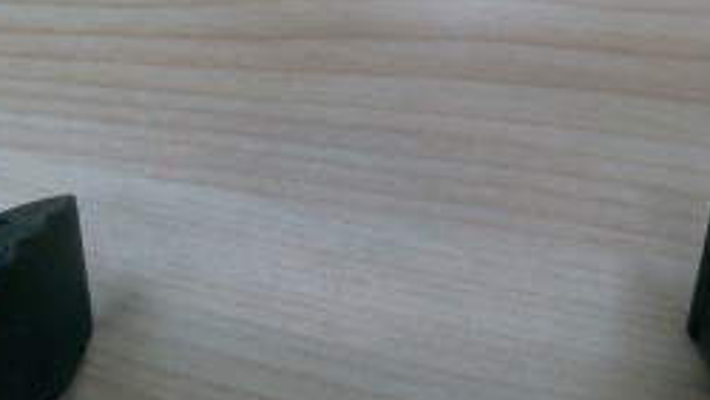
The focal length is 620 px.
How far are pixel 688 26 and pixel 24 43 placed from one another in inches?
5.24

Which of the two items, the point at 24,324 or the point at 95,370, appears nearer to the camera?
the point at 24,324

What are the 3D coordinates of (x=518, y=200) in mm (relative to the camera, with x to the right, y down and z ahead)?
(28, 0, 108)

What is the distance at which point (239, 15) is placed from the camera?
0.404 feet

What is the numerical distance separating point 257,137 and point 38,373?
2.13 inches

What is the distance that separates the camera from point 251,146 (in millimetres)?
111

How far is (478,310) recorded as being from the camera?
0.327 feet

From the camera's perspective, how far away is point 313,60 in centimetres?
11.9

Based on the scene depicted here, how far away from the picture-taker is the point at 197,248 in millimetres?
103

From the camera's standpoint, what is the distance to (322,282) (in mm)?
101

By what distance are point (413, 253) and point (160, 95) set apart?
56mm

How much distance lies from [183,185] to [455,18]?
0.063 meters

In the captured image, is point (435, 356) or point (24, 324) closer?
point (24, 324)

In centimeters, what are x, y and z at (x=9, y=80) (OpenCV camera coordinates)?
(-6.6, -2.3, 11.5)

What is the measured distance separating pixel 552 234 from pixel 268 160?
1.99 inches

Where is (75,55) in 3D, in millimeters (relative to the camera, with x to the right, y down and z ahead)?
(-55, -28, 118)

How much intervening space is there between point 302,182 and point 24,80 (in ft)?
0.191

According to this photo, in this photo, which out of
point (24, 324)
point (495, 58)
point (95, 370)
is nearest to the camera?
point (24, 324)

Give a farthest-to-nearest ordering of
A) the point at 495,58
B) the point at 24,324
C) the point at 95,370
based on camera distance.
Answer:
the point at 495,58, the point at 95,370, the point at 24,324

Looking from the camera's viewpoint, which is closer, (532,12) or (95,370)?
(95,370)

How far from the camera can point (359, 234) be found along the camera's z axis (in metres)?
0.105

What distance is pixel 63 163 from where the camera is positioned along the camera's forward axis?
10.8 cm

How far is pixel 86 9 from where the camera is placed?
4.84 inches
